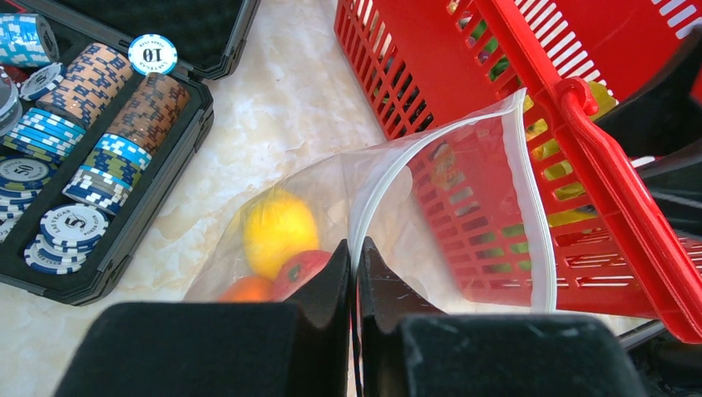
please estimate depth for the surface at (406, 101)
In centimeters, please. That's 35.3 cm.
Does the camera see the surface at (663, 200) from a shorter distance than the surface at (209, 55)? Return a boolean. true
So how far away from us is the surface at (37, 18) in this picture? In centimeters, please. 27.9 cm.
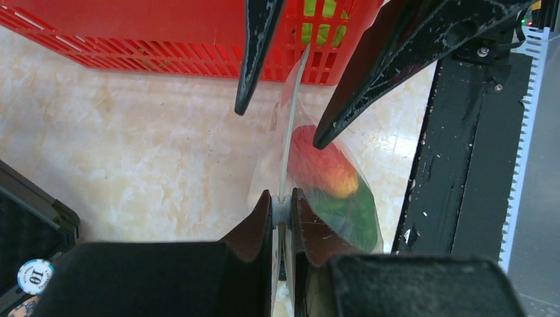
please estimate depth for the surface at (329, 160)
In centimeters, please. That's 24.4 cm.
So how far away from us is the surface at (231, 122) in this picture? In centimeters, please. 40.3 cm.
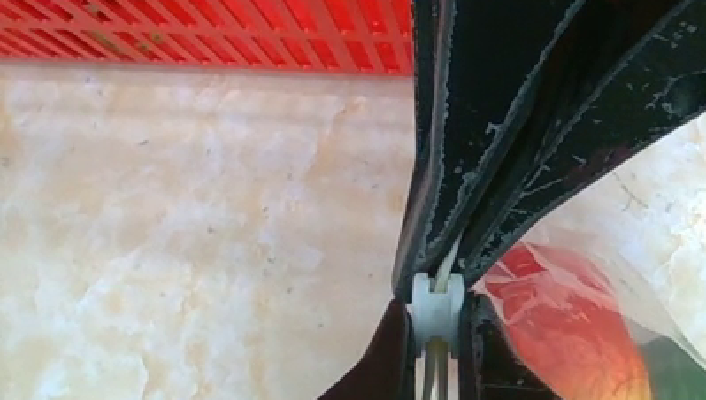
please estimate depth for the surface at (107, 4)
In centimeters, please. That's 37.0 cm.
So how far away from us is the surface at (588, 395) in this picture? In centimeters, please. 23.7 cm.
